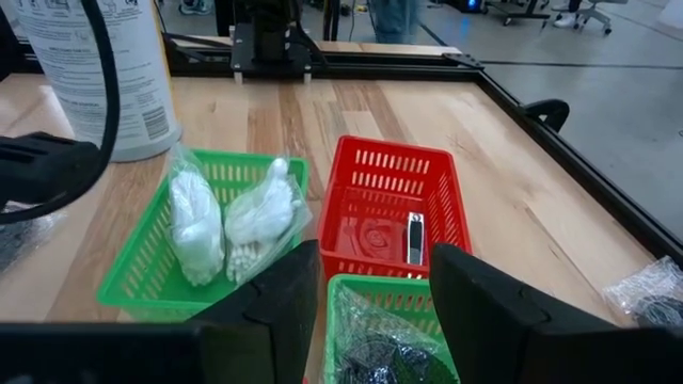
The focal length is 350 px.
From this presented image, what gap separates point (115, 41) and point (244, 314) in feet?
1.094

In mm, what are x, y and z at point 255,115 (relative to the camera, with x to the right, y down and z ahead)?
(-116, -105, 468)

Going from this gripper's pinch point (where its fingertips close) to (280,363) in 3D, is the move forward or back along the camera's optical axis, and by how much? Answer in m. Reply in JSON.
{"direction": "back", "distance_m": 0.044}

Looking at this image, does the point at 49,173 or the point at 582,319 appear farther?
the point at 49,173

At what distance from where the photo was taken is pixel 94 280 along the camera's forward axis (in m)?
0.265

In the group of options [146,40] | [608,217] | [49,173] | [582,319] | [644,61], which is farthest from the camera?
[644,61]

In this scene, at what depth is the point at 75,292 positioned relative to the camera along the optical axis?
256 mm

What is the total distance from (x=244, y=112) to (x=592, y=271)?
43.9 cm

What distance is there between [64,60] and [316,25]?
124.38 inches

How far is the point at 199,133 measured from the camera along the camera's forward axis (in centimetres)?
42.5

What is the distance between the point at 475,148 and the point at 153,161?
398mm

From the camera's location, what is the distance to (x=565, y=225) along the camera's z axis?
1.215 ft

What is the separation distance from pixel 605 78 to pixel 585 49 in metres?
0.796

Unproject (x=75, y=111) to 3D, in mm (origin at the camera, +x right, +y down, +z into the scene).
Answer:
(-253, -78, 325)

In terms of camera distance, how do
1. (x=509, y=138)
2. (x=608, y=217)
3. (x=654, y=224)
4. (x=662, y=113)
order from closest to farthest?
1. (x=654, y=224)
2. (x=608, y=217)
3. (x=509, y=138)
4. (x=662, y=113)

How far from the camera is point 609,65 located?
139.30 inches

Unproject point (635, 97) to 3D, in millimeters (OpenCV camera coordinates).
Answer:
(2569, -836, 2995)

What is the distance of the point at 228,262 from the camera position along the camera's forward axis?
0.884 feet

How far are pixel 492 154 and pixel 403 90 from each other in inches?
7.62

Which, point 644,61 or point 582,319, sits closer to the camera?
point 582,319

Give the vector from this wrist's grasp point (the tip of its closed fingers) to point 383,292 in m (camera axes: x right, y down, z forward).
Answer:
(0.017, 0.047, 0.120)

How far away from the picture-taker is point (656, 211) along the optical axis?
184.9cm

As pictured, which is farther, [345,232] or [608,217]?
[608,217]

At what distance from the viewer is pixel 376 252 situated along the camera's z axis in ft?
1.037

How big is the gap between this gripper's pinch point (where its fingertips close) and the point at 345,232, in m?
0.222

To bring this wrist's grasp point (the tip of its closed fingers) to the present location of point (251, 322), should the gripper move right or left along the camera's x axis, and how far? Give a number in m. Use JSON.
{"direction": "left", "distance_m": 0.026}

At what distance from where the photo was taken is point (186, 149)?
26.1 cm
